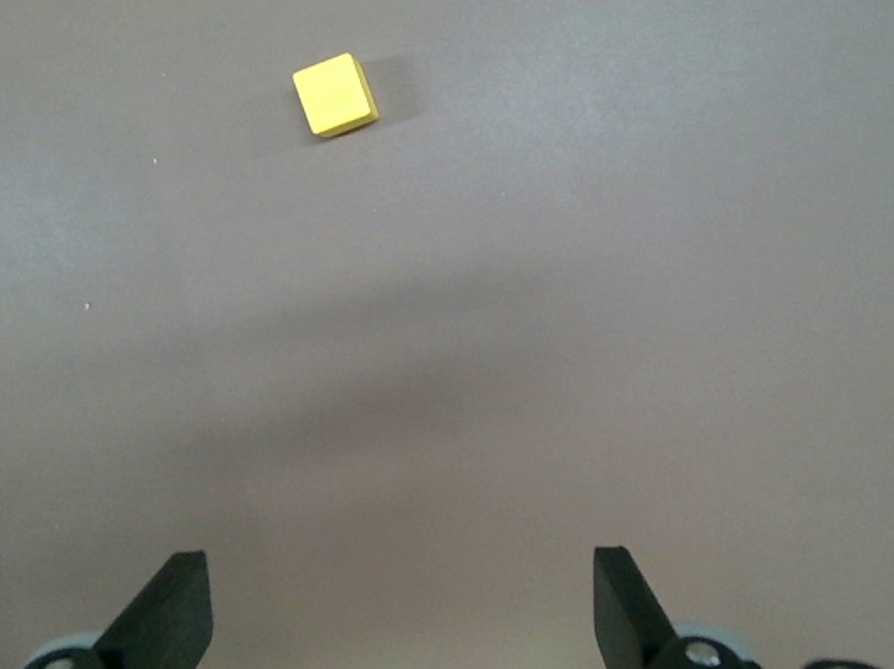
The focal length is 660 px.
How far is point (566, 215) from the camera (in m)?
0.568
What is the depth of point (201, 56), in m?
0.559
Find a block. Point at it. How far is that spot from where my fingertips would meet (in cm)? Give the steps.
Where the fingertips would meet: at (402, 560), depth ~ 16.4 cm
Block: at (335, 93), depth ~ 51.6 cm
Forward = object depth - fingertip depth = 51.6 - 16.4 = 35.2 cm
Right of the fingertips ~ -7.6 cm
Down from the fingertips ~ -24.0 cm
Total distance = sqrt(forward**2 + right**2 + down**2) = sqrt(35.2**2 + (-7.6)**2 + (-24.0)**2) = 43.3 cm
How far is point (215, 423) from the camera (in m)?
0.628
